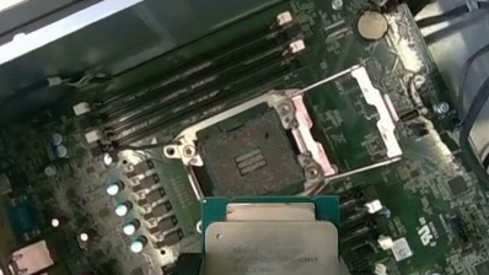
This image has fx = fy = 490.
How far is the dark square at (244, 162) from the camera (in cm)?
32.7
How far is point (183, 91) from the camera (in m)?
0.335
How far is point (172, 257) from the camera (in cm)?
32.7
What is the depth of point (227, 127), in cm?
33.2
